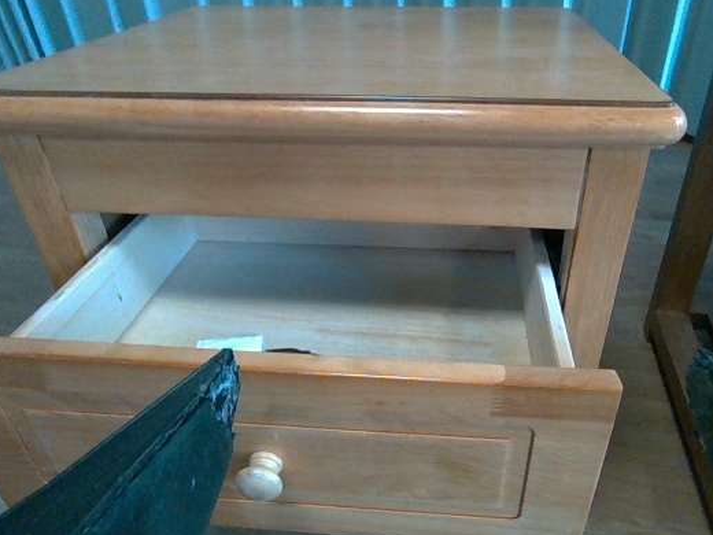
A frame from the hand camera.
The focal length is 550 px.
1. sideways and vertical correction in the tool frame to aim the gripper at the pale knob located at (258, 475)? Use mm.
left: 88mm, down: 184mm
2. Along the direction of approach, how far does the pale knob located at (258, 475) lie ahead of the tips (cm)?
about 11.2cm
